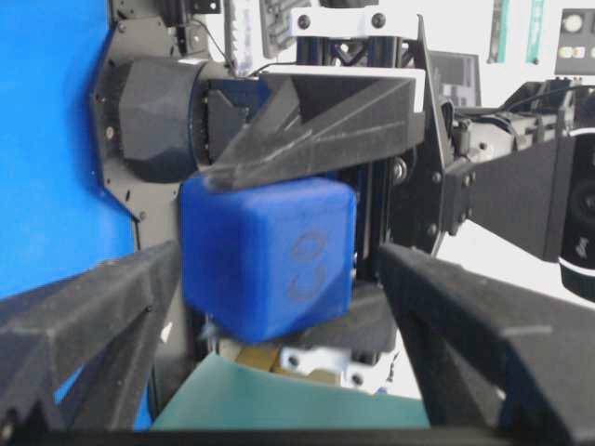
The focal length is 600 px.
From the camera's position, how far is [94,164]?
1.834 ft

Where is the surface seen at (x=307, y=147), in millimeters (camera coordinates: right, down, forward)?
(4, -25, 183)

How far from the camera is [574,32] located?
2330 millimetres

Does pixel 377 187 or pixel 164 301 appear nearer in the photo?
pixel 164 301

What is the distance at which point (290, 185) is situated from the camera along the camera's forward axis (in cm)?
17.4

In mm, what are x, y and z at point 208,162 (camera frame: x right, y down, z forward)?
(-83, -67, 590)

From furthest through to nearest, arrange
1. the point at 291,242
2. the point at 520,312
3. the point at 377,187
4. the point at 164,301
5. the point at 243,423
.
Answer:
the point at 243,423 > the point at 377,187 > the point at 291,242 > the point at 164,301 > the point at 520,312

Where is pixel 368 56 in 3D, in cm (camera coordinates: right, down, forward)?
(2.8, -6.6, 23.0)

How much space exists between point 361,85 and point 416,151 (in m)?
0.05

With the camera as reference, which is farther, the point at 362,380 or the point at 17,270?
the point at 17,270

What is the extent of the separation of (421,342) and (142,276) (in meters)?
0.06

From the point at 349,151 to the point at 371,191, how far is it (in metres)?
0.04

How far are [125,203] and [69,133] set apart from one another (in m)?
0.09

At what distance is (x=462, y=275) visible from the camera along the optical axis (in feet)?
0.39

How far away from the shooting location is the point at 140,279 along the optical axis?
0.401ft

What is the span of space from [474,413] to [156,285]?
70mm

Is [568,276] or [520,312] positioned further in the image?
[568,276]

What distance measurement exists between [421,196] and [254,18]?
2.782ft

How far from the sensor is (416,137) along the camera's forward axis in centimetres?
22.9

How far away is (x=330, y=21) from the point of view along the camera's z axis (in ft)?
0.75

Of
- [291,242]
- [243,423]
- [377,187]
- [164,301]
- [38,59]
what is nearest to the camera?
[164,301]

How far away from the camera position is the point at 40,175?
19.29 inches

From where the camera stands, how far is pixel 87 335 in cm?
9.6
